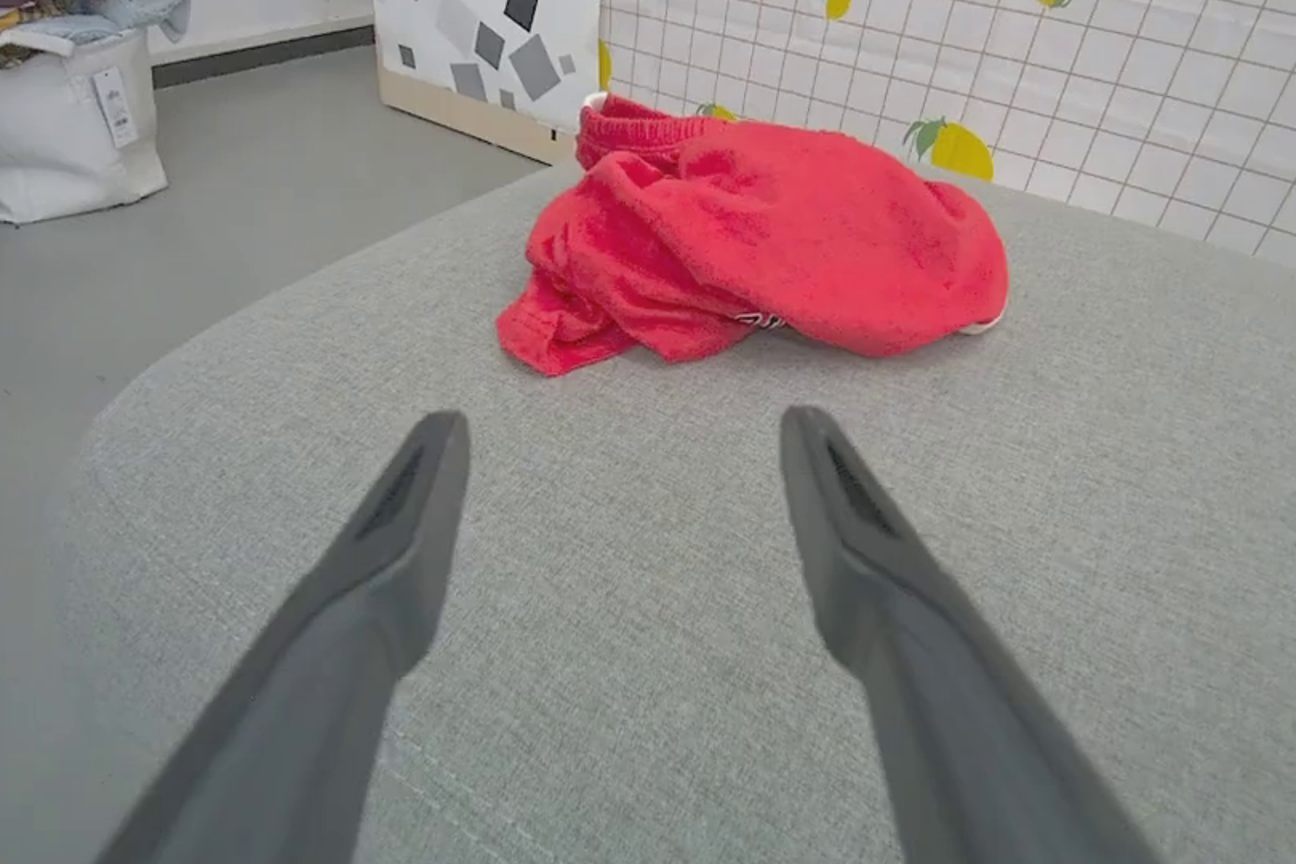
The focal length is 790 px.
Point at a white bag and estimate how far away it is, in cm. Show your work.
Location: (28, 136)
Edges: (18, 63), (47, 220)
Apparent span = sqrt((47 - 18)^2 + (220 - 63)^2) = 160 px
Real span ≈ 20.6 cm
Distance = focal length * real span / apparent span = 790 * 20.6 / 160 = 101.7 cm
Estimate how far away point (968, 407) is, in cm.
29.4
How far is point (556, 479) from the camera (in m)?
0.261
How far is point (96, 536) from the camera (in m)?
0.268
